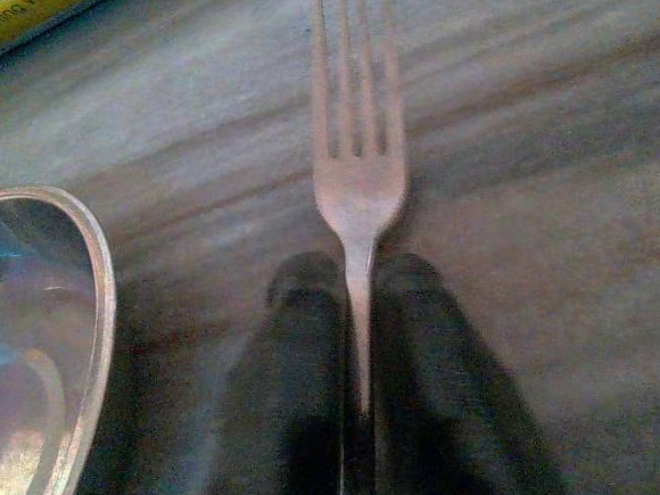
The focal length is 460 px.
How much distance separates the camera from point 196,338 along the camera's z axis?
11.3cm

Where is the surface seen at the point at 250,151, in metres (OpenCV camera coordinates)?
(-0.025, -0.030, 0.145)

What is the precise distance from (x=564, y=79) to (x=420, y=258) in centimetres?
5.9

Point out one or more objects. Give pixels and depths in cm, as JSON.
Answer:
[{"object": "fork", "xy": [359, 173], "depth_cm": 12.2}]

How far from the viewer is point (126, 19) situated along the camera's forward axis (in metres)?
0.254

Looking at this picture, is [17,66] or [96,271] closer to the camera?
[96,271]

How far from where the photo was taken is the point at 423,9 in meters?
0.150

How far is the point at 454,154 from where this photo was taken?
113 mm

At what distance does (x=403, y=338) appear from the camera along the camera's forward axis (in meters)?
0.075

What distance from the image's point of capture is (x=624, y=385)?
7.5 cm

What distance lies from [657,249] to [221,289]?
9.4cm

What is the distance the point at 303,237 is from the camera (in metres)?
0.116

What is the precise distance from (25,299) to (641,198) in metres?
0.162

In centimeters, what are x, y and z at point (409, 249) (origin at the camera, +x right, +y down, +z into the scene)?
(1.8, 0.1, 10.6)

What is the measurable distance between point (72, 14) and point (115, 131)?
148 mm

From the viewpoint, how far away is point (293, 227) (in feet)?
0.393

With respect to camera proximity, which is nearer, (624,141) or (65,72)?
(624,141)
